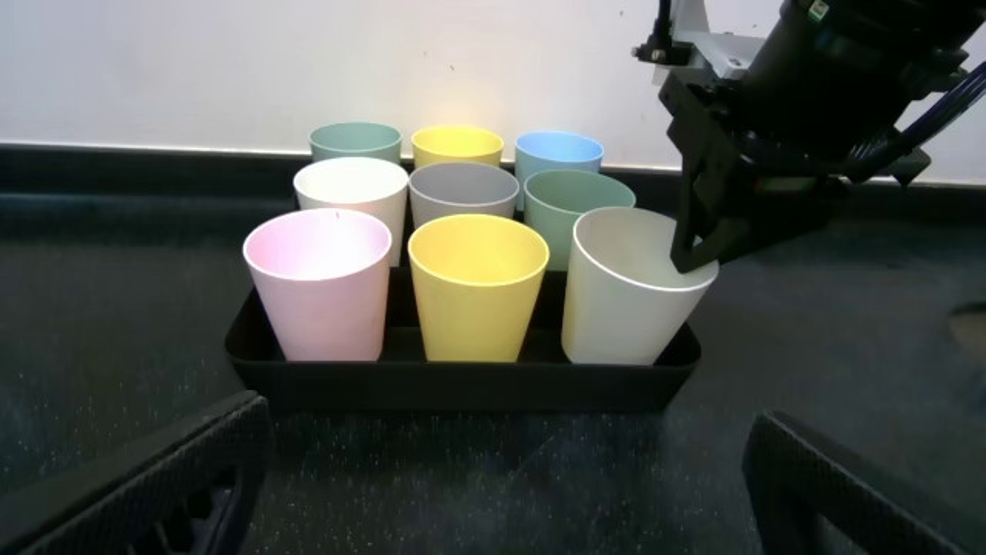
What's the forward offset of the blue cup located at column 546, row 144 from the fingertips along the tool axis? 36.6 cm
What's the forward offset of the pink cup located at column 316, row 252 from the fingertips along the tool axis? 18.7 cm
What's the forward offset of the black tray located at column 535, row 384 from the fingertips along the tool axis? 14.9 cm
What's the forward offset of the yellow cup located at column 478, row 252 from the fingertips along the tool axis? 20.2 cm
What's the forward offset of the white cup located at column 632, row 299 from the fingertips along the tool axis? 14.8 cm
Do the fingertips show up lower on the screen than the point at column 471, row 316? yes
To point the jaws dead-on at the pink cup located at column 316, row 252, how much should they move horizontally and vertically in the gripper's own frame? left by 10.8 cm; down by 4.1 cm
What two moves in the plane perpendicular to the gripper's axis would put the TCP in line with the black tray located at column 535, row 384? right by 1.9 cm; down by 9.9 cm
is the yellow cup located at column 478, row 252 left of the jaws yes
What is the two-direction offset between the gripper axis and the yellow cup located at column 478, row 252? left by 1.6 cm; down by 4.4 cm
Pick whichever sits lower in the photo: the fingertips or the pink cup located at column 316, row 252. the fingertips
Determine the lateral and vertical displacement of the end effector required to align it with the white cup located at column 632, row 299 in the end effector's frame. right by 6.4 cm; down by 4.4 cm
